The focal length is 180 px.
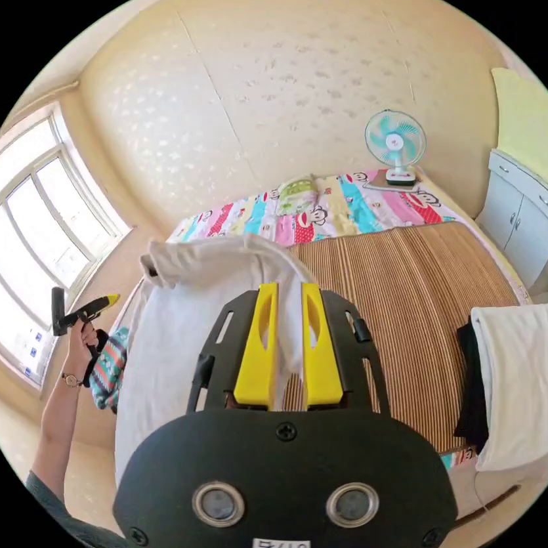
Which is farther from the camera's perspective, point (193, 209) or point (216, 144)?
point (193, 209)

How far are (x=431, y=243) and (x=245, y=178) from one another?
152.9 cm

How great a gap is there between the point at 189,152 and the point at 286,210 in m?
1.159

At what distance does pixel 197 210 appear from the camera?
1.913 metres

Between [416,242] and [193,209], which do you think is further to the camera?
[193,209]

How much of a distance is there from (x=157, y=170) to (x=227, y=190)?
84.6 centimetres

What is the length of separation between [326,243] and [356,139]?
1030 mm

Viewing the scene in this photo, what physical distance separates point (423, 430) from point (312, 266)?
0.693 m

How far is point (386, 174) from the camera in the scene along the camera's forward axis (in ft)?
3.599

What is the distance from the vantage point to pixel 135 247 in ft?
5.969

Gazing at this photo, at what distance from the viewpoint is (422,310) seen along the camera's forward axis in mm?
461

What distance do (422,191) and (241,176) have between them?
1.457 m

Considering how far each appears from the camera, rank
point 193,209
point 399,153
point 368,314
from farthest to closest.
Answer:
1. point 193,209
2. point 399,153
3. point 368,314

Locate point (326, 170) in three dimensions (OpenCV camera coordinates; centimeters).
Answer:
(42.3, -87.4, 137.8)

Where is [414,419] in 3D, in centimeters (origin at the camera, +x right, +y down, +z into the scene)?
(34.7, 35.6, 28.1)

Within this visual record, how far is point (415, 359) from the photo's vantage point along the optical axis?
38.1cm

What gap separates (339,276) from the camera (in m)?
0.689

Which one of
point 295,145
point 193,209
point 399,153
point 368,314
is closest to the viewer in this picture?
point 368,314

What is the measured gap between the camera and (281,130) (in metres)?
1.218

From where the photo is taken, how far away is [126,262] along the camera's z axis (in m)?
1.705

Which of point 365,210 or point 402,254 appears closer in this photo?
point 402,254

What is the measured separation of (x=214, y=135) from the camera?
131.3 cm

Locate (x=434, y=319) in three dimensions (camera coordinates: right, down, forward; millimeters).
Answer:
(495, 133, 422)
